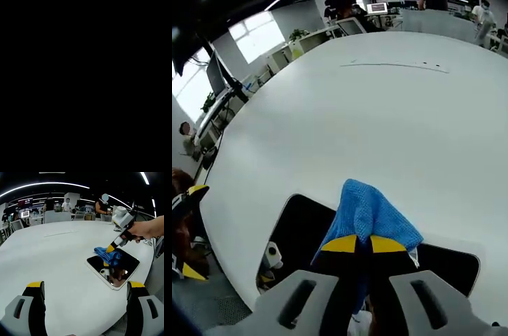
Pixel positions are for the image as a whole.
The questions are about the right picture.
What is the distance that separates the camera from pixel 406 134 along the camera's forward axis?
174 mm

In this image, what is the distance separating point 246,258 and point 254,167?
6.41 inches

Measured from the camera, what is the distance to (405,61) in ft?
0.92

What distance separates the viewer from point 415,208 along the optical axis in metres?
0.13

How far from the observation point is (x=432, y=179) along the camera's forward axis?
136 mm

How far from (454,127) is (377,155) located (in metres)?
0.12

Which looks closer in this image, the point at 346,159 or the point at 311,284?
the point at 311,284

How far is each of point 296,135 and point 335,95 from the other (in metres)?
0.11

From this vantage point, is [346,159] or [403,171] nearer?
[403,171]

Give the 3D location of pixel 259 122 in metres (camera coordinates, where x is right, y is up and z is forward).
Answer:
(-0.219, 0.122, 0.340)

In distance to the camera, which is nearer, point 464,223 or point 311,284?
point 311,284

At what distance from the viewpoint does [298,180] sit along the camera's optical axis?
195mm

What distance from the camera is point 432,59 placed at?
263mm

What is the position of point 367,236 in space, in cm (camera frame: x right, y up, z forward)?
(2.1, -5.3, 10.5)

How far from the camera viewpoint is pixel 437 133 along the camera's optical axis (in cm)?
15.9

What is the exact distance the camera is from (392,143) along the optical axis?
6.86 inches

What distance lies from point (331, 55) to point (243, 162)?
0.50 metres
